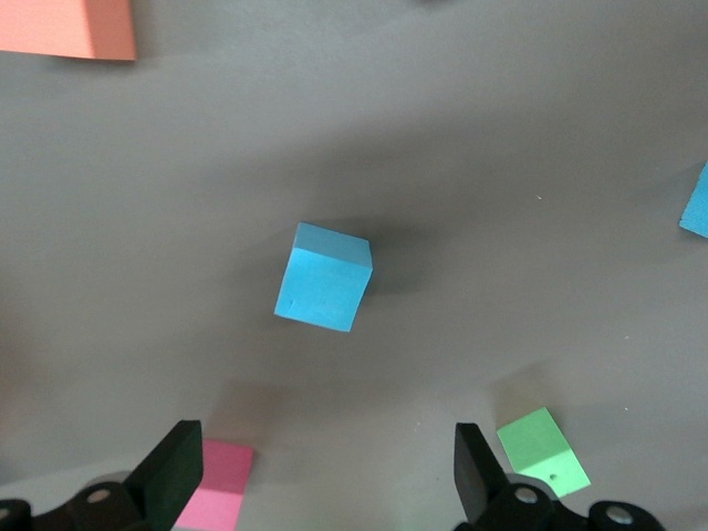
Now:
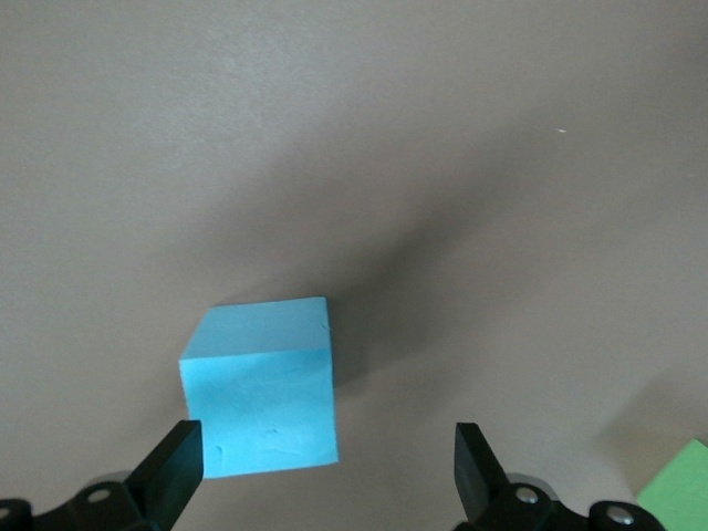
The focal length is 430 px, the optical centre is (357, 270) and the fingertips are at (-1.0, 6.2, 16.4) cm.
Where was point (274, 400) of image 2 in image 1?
[332, 287]
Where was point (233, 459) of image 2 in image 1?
[295, 310]
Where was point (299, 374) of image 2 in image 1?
[350, 278]
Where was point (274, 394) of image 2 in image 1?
[333, 283]
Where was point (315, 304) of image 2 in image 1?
[364, 243]
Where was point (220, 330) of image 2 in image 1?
[312, 238]
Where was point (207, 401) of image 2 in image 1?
[296, 273]
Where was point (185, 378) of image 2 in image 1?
[291, 257]
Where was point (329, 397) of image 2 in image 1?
[359, 296]
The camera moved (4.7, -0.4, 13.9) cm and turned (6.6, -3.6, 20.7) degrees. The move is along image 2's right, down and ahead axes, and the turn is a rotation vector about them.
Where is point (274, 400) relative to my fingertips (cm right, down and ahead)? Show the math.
In image 1: (332, 287)
Lens distortion: small
With the camera's turn undone = (332, 287) rotated by (-6.6, 3.6, -20.7) degrees = (375, 339)
Shift in x = 375 - 274 = 101 px
Pixels from centre = 375 - 357 = 18 px
Depth = (focal length · move right - pixels from centre · move ahead) / shift = (430 · 4.7 - 18 · 13.9) / 101 = (2021 - 250.2) / 101 = 1770.8 / 101 = 17.5 cm
Right of the camera = (x - centre x) · depth / focal length = (274 - 357) · 17.5 / 430 = -3.4 cm
Down from the camera = (y - centre y) · depth / focal length = (400 - 270) · 17.5 / 430 = 5.3 cm
Offset = (right, down, depth) - fingertips = (-3.4, 5.3, 17.5) - (-1.0, 6.2, 16.4) = (-2.4, -0.9, 1.1) cm
Between the fingers? maybe
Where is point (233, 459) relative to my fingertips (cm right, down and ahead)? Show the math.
In image 1: (295, 310)
Lens distortion: small
With the camera's turn undone = (295, 310) rotated by (-6.6, 3.6, -20.7) degrees = (348, 374)
Shift in x = 348 - 233 = 115 px
Pixels from centre = 348 - 357 = -9 px
Depth = (focal length · move right - pixels from centre · move ahead) / shift = (430 · 4.7 - (-9) · 13.9) / 115 = (2021 - (-125.1)) / 115 = 2146.1 / 115 = 18.7 cm
Right of the camera = (x - centre x) · depth / focal length = (233 - 357) · 18.7 / 430 = -5.4 cm
Down from the camera = (y - centre y) · depth / focal length = (459 - 270) · 18.7 / 430 = 8.2 cm
Offset = (right, down, depth) - fingertips = (-5.4, 8.2, 18.7) - (-1.0, 6.2, 16.4) = (-4.4, 2.0, 2.3) cm
Between the fingers? no
